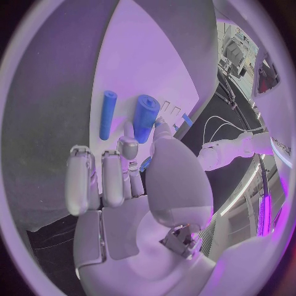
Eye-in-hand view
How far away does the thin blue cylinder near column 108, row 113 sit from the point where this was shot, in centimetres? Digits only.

7.9

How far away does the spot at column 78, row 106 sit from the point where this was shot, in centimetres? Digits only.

6.7

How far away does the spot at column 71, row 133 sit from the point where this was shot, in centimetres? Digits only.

7.8

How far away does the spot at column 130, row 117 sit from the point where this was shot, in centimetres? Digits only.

12.8

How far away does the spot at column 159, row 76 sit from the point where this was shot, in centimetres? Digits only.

10.5

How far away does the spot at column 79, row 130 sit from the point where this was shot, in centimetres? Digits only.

8.5

